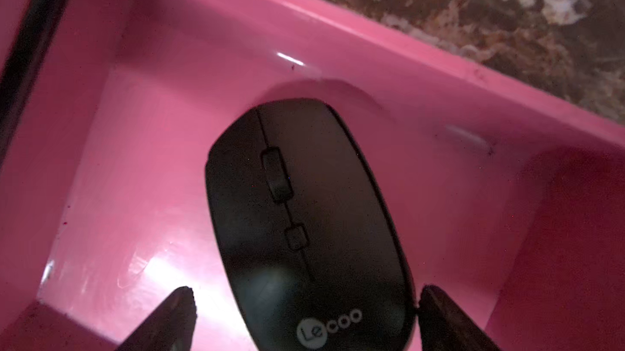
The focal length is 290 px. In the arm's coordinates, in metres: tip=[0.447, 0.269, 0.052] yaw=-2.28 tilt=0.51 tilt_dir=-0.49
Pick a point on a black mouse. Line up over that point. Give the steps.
Black mouse: at (296, 209)
Going straight down, the gripper lands at: (305, 299)
Offset right in the picture ≈ -0.002 m
Offset up in the picture ≈ 0.029 m
Picture right, in the arm's axes = (cos(yaw), sin(yaw)) = (cos(-2.28), sin(-2.28)) = (-0.651, -0.759)
Picture up, in the arm's axes = (-sin(yaw), cos(yaw)) = (0.759, -0.651)
Move = offset right × picture right + offset up × picture up = -0.002 × (-0.651, -0.759) + 0.029 × (0.759, -0.651) = (0.023, -0.017) m
Goal = tip + move = (0.447, 0.269) + (0.023, -0.017) = (0.470, 0.252) m
Distance to move = √(0.023² + (-0.017)²) = 0.029 m
Lined up to begin with (within 0.02 m)? 0.029 ≥ 0.02, so no
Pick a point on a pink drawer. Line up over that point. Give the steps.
Pink drawer: at (386, 49)
Going straight down, the gripper lands at: (305, 299)
Offset right in the picture ≈ 0.025 m
Offset up in the picture ≈ 0.074 m
Picture right, in the arm's axes = (cos(yaw), sin(yaw)) = (cos(-2.28), sin(-2.28)) = (-0.651, -0.759)
Picture up, in the arm's axes = (-sin(yaw), cos(yaw)) = (0.759, -0.651)
Move = offset right × picture right + offset up × picture up = 0.025 × (-0.651, -0.759) + 0.074 × (0.759, -0.651) = (0.040, -0.067) m
Goal = tip + move = (0.447, 0.269) + (0.040, -0.067) = (0.487, 0.202) m
Distance to move = √(0.040² + (-0.067)²) = 0.078 m
Lined up to begin with (within 0.02 m)? 0.078 ≥ 0.02, so no
